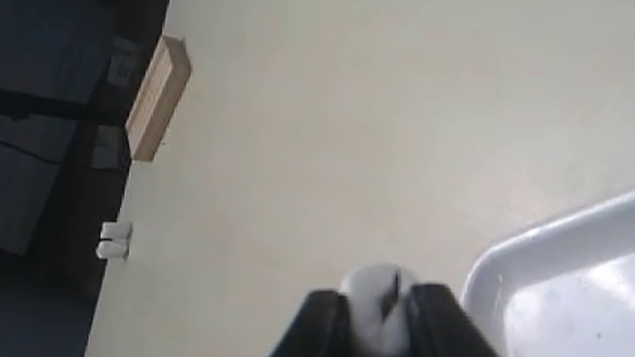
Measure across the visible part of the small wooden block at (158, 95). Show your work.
Actual size ~ 12.7 cm
Endpoints: (133, 159), (181, 41)
Apparent size = sqrt((181 - 133)**2 + (159 - 41)**2) = 127 px
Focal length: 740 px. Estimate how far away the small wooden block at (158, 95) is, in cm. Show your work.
Distance = focal length * actual size / apparent size = 740 * 12.7 / 127 = 74.0 cm
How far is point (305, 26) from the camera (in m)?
0.51
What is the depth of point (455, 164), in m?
0.35
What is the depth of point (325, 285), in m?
0.42
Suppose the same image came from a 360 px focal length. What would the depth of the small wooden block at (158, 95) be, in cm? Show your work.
Distance = focal length * actual size / apparent size = 360 * 12.7 / 127 = 36.0 cm
